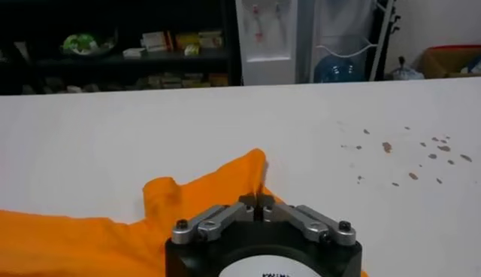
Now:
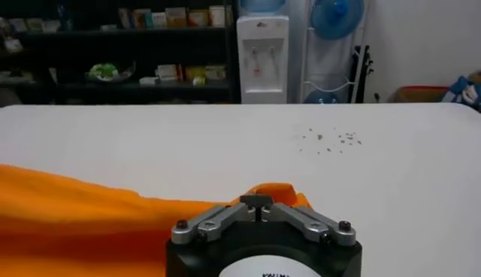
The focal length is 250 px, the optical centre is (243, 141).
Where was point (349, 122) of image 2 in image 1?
[430, 116]
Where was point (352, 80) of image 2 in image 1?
[375, 41]
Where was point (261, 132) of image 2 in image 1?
[283, 140]
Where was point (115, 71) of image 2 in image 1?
[93, 43]
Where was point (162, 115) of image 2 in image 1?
[125, 111]
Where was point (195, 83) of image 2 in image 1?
[187, 54]
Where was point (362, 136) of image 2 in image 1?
[468, 146]
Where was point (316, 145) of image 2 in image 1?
[389, 169]
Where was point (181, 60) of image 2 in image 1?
[170, 25]
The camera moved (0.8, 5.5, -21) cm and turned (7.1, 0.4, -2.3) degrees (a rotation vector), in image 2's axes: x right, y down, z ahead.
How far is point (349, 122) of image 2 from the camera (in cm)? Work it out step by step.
In image 1: (430, 116)
Lens distortion: small
Without the rotation = (430, 116) rotated by (-7.1, -0.4, 2.3) degrees = (427, 155)
Disparity in x = 427 − 349 = 78 px
Pixels from centre = 427 − 243 = 184 px
Depth = (focal length × move right − pixels from centre × move ahead) ÷ disparity = (250 × 0.8 − 184 × (-21)) ÷ 78 = (200 − (-3864)) ÷ 78 = 4064 ÷ 78 = 52.1 cm
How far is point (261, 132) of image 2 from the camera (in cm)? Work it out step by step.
In image 1: (283, 140)
Lens distortion: small
Without the rotation = (283, 140) rotated by (-7.1, -0.4, 2.3) degrees = (281, 173)
Disparity in y = 173 − 132 = 41 px
Pixels from centre = 173 − 141 = 32 px
Depth = (focal length × move down − pixels from centre × move ahead) ÷ disparity = (250 × 5.5 − 32 × (-21)) ÷ 41 = (1375 − (-672)) ÷ 41 = 2047 ÷ 41 = 49.9 cm
